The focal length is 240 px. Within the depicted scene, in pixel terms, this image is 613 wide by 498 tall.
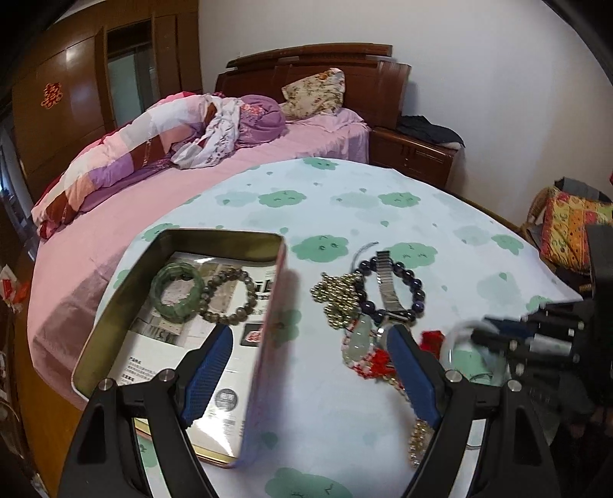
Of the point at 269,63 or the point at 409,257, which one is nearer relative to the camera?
the point at 409,257

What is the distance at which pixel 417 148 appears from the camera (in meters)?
1.128

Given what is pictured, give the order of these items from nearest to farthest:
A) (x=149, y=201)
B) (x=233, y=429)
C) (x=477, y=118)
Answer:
(x=233, y=429) < (x=149, y=201) < (x=477, y=118)

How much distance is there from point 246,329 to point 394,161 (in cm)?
139.4

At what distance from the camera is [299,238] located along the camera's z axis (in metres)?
0.287

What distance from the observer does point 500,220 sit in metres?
1.290

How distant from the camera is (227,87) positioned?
1883 mm

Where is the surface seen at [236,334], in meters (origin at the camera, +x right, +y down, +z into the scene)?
(-0.063, 0.062, 0.193)

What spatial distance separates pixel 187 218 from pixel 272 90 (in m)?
1.908

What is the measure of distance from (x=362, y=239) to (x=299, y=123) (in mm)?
1325

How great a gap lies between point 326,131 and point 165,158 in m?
0.855

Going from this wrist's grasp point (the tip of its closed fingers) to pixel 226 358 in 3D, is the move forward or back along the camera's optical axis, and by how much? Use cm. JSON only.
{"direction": "back", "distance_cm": 3.0}

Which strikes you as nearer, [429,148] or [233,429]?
[233,429]

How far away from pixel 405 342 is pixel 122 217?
0.896 metres

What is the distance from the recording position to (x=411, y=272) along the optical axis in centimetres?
23.5

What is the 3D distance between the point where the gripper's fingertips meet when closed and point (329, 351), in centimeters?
7.0

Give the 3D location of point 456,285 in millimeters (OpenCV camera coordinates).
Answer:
(167, 24, 228)

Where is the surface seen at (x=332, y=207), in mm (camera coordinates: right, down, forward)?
(34, -82, 330)

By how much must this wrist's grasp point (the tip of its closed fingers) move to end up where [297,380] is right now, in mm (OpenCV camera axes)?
(-9, 56, 38)

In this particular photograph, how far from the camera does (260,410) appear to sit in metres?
0.150

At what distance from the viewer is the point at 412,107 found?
126.8 cm

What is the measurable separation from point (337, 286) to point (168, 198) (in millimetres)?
732

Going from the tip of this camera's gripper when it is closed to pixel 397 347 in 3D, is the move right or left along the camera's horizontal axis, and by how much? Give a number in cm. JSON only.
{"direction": "right", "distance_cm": 4.2}

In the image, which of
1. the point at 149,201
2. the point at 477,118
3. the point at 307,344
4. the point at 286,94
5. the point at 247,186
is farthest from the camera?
the point at 286,94

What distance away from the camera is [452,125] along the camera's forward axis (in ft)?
3.826

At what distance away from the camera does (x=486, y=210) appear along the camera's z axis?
133.7cm

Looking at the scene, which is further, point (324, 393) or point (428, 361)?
point (324, 393)
